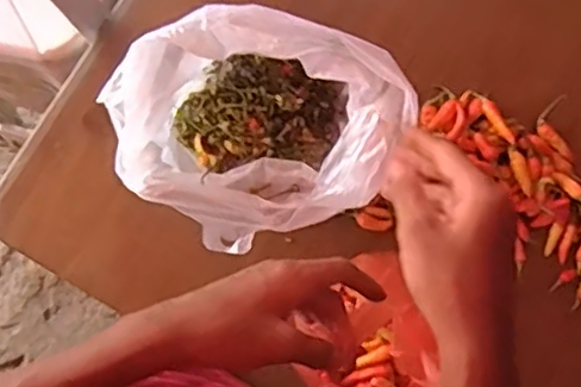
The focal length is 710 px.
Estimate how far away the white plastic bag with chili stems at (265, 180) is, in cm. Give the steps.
Edge pixels: (96, 100), (417, 100)
True span ≈ 29.5 cm
Apparent span = 417 - 96 = 321 px
Depth = focal length × true span / apparent span = 710 × 29.5 / 321 = 65.2 cm
